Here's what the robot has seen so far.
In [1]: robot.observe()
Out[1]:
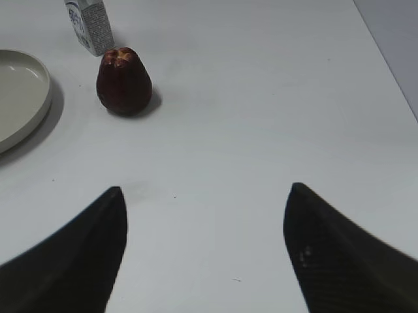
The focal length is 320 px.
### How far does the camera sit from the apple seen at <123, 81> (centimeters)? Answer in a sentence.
The apple seen at <123, 81> sits about 41.6 cm away.

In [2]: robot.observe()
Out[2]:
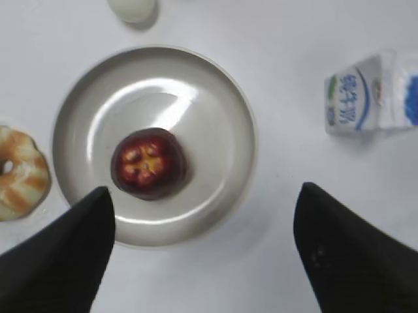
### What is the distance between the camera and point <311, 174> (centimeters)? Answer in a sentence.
I'd say 33.1 cm.

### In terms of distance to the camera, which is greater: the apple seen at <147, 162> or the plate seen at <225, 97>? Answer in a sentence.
That's the plate.

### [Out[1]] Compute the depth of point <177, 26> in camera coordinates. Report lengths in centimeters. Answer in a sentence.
Point <177, 26> sits about 60.2 cm away.

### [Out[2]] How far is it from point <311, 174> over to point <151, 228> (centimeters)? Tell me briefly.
About 17.3 cm apart.

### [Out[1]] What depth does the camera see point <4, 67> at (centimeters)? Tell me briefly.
About 52.5 cm.

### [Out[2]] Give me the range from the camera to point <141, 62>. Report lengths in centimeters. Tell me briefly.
Roughly 32.8 cm.

